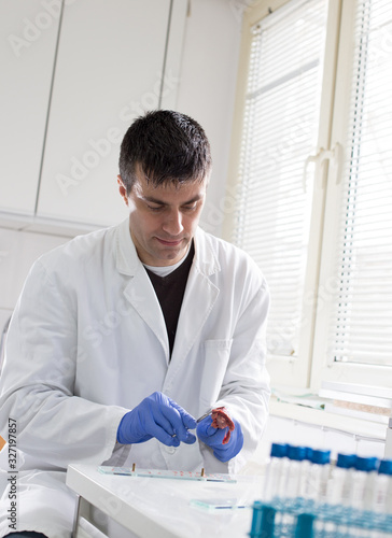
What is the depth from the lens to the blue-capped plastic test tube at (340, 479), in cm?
65.3
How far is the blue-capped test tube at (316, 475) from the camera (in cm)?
68.0
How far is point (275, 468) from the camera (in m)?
0.692
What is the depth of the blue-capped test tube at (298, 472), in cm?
68.3
